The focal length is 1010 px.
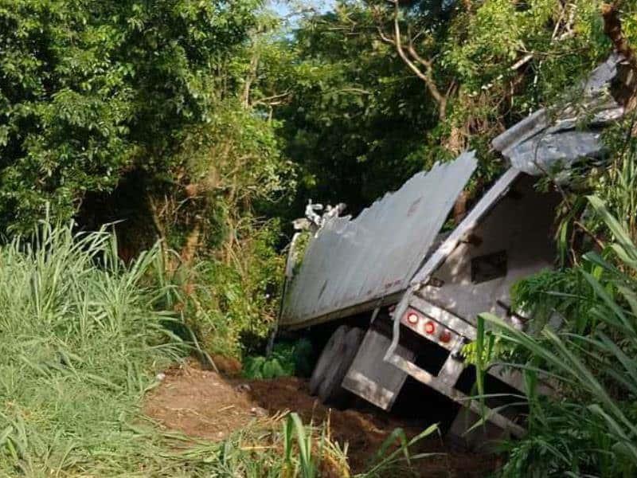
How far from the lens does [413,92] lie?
17671 mm

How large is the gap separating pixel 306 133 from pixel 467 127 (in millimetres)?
9288

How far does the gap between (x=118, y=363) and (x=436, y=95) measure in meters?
9.89

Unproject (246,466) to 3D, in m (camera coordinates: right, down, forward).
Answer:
(-0.39, 1.24, 5.52)

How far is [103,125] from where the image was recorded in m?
9.50

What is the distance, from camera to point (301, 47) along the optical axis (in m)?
19.9

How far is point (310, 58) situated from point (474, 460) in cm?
1501

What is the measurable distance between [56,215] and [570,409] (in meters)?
6.51

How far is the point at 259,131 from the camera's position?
13.1 m

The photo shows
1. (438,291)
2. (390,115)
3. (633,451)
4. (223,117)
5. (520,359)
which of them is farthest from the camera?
(390,115)

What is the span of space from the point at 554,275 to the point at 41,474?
113 inches

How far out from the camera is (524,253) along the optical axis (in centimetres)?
758

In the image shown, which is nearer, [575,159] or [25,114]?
[575,159]

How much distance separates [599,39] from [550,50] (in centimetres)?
216

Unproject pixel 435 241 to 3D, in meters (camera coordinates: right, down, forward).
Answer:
(0.93, 0.02, 8.09)

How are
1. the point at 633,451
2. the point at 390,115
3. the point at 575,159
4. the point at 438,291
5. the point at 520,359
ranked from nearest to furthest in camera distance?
1. the point at 633,451
2. the point at 520,359
3. the point at 575,159
4. the point at 438,291
5. the point at 390,115

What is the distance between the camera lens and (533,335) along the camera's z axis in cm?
495

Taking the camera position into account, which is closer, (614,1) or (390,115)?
(614,1)

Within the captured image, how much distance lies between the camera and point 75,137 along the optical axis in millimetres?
9658

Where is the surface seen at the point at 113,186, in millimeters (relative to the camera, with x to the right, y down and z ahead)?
(-2120, -539, 10463)

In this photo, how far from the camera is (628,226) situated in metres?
4.46

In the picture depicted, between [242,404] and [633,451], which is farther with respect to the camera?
[242,404]

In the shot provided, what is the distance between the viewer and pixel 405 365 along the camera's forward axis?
7.18 m
